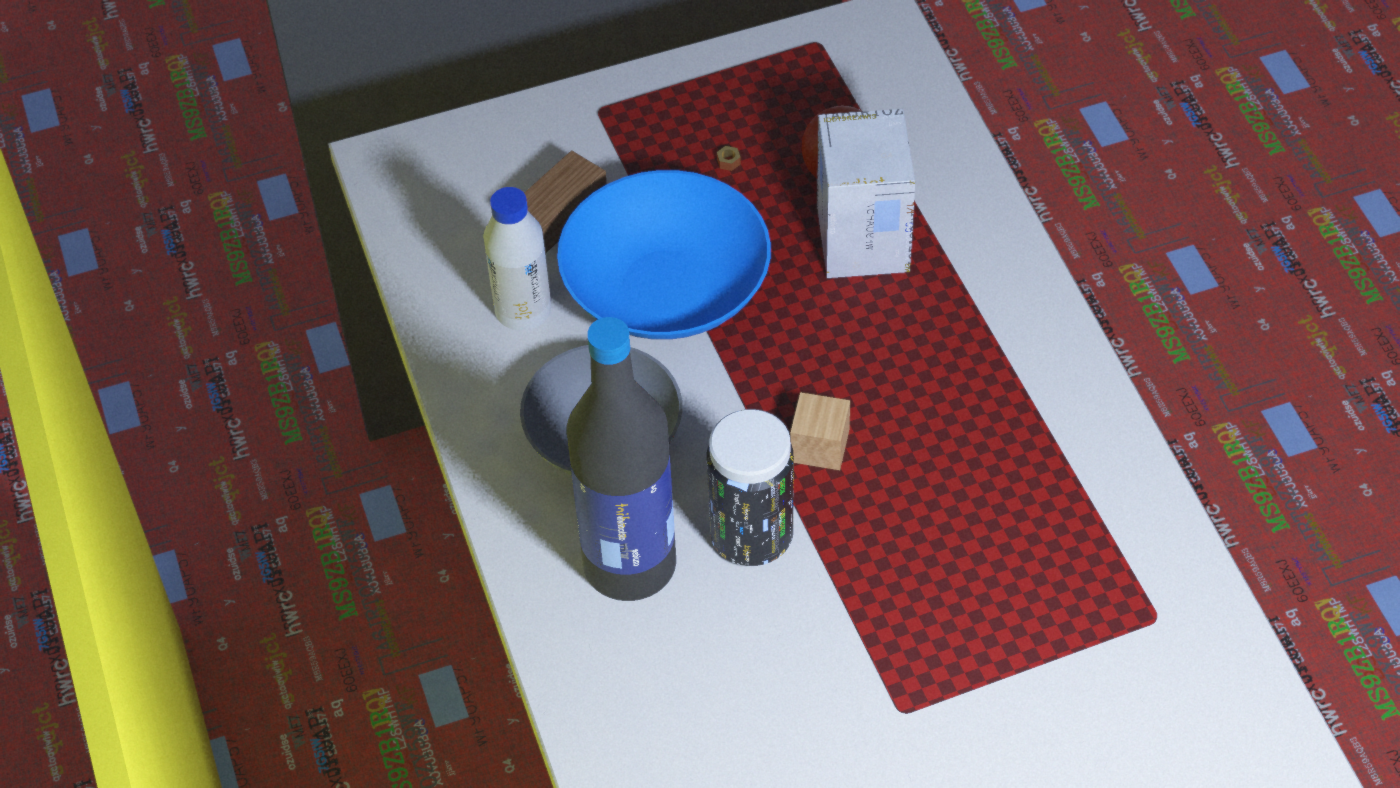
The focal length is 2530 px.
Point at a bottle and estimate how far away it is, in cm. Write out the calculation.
Pixel: (621, 474)
Opposite edges: (570, 462), (669, 455)
Apparent span = √((669 - 570)² + (462 - 455)²) = 99 px
Actual span ≈ 7.5 cm
Distance = focal length × actual span / apparent span = 2530 × 7.5 / 99 = 191.7 cm
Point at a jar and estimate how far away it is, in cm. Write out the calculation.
Pixel: (750, 487)
Opposite edges: (708, 487), (793, 487)
Apparent span = 793 - 708 = 85 px
Actual span ≈ 6.6 cm
Distance = focal length × actual span / apparent span = 2530 × 6.6 / 85 = 196.4 cm
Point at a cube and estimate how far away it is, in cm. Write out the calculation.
Pixel: (820, 430)
Opposite edges: (814, 465), (825, 397)
Apparent span = √((825 - 814)² + (465 - 397)²) = 69 px
Actual span ≈ 5.7 cm
Distance = focal length × actual span / apparent span = 2530 × 5.7 / 69 = 209.0 cm
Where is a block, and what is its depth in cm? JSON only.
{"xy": [562, 194], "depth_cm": 223.7}
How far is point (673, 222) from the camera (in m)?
2.241
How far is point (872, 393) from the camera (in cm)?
214.0
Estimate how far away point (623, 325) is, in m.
1.811
